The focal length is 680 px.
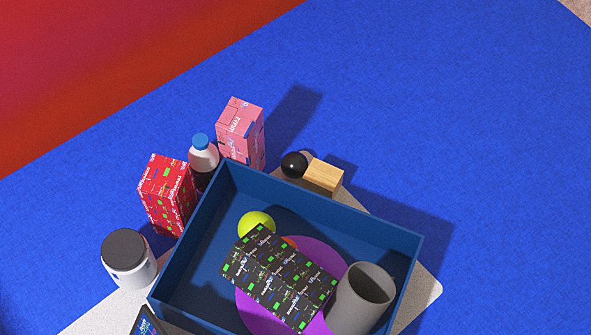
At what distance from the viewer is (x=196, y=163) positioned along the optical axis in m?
1.272

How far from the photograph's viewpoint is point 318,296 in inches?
44.77

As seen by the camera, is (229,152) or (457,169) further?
(457,169)

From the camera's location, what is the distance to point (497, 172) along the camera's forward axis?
56.04 inches

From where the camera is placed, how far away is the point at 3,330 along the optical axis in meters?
1.252

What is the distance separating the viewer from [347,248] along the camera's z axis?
1.334 metres

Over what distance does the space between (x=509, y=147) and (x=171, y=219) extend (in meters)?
0.724

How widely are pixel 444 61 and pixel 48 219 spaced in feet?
3.021

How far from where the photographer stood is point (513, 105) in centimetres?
150.2

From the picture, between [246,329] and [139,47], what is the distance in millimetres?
651

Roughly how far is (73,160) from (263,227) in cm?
46.7

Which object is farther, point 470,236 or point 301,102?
point 301,102

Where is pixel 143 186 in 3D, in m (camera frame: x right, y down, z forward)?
(-0.260, 0.033, 1.174)

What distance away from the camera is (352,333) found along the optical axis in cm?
118.0

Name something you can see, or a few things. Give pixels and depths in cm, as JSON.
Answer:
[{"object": "jar", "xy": [128, 259], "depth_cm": 120.0}, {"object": "block", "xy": [323, 179], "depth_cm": 134.3}, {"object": "mug", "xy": [354, 308], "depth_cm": 114.3}, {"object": "box", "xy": [168, 195], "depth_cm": 116.8}]

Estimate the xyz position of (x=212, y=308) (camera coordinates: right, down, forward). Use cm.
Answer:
(-15.5, 26.2, 127.4)

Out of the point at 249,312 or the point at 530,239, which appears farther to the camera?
the point at 530,239

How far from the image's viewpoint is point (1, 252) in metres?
1.322
